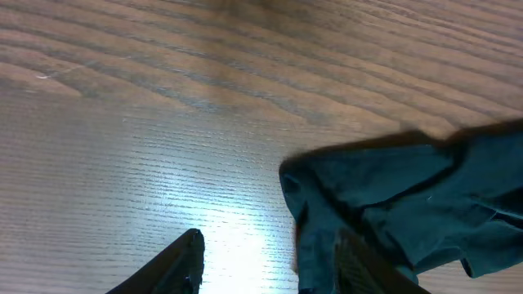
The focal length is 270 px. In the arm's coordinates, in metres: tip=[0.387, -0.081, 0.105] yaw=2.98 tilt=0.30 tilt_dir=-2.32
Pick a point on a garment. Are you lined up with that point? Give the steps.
Garment: at (427, 199)
Spot straight below the gripper: (236, 161)
Error right in the image ~ 0.164 m
Error up in the image ~ -0.037 m
Image right, in the arm's axes = (cos(yaw), sin(yaw)) = (cos(2.98), sin(2.98)) = (-0.987, 0.161)
Image up, in the arm's axes = (-sin(yaw), cos(yaw)) = (-0.161, -0.987)
Move = error right * image right + error up * image up = 0.164 * (-0.987, 0.161) + (-0.037) * (-0.161, -0.987) = (-0.156, 0.063) m
Goal = tip + move = (0.387, -0.081) + (-0.156, 0.063) = (0.231, -0.018) m
Distance to move = sqrt((-0.156)**2 + 0.063**2) = 0.168 m
Lined up (within 0.02 m)? 0.168 >= 0.02, so no
